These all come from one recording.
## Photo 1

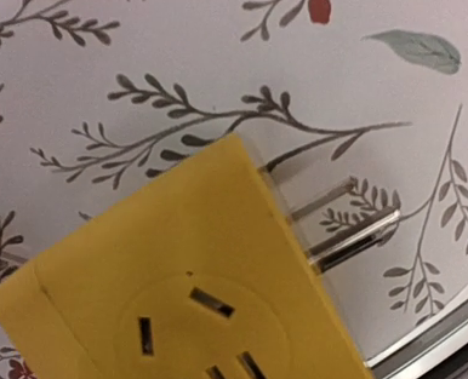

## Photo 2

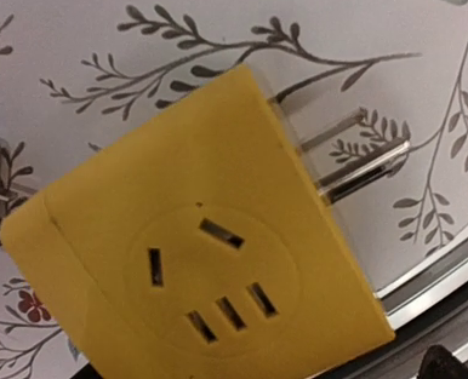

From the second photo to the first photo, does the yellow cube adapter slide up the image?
no
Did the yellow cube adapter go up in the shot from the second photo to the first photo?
no
